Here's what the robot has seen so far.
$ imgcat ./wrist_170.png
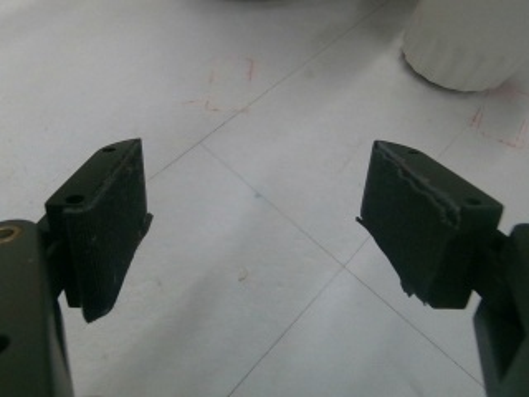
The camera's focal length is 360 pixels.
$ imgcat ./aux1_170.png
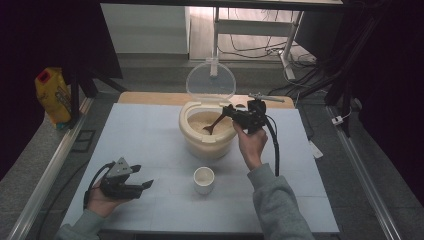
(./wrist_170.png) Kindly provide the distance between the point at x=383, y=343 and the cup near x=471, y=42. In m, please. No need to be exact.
0.15 metres
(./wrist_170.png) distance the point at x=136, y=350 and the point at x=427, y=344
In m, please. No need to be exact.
0.11 metres
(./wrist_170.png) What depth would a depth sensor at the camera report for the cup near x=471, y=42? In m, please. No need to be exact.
0.18 metres
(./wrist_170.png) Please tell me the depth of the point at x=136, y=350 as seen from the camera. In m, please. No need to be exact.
0.13 metres
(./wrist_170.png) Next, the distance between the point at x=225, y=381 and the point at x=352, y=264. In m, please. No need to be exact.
0.07 metres
